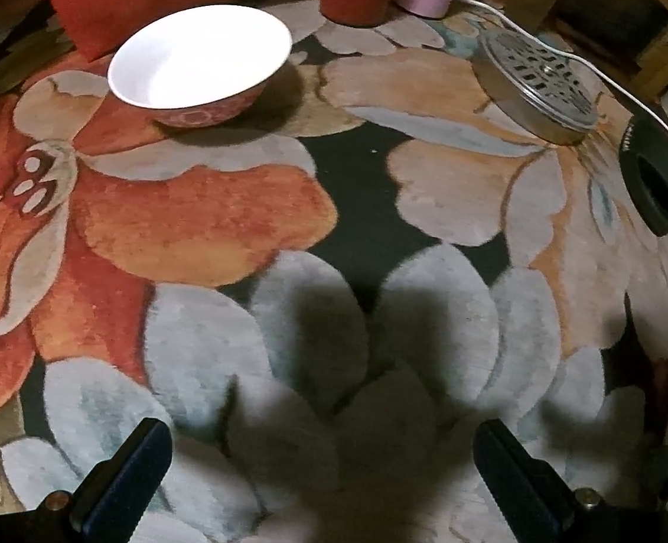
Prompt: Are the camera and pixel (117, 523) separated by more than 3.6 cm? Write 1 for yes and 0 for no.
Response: 1

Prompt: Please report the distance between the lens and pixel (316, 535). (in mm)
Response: Estimated at 152 mm.

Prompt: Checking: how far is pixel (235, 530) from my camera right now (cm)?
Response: 14.5 cm or so.

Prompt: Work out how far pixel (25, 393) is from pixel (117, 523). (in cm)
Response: ~15.2 cm

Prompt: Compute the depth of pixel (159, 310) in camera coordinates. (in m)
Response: Roughly 0.177 m.

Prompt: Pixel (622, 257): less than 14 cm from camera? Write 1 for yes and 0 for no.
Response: 0

